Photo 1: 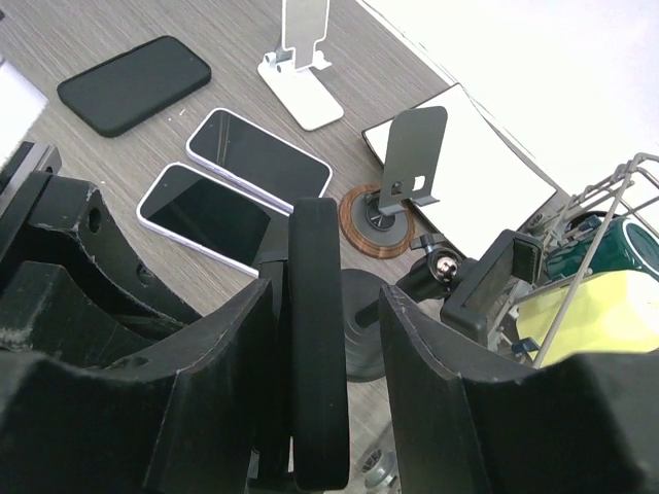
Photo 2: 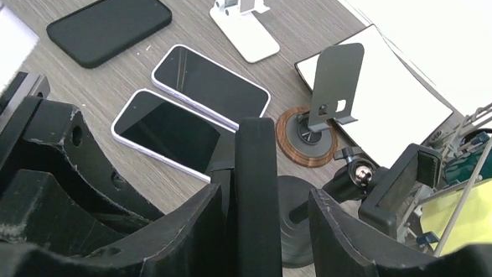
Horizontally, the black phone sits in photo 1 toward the left.
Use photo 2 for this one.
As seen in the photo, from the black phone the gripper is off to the right.
